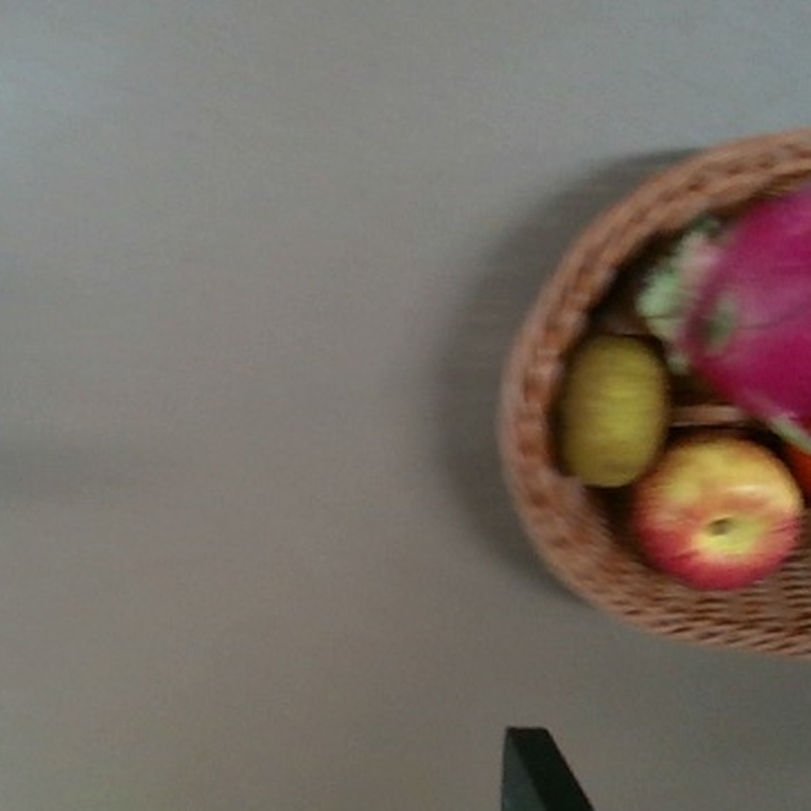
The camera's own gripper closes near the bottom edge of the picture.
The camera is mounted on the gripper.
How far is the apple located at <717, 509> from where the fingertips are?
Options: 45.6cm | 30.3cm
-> 30.3cm
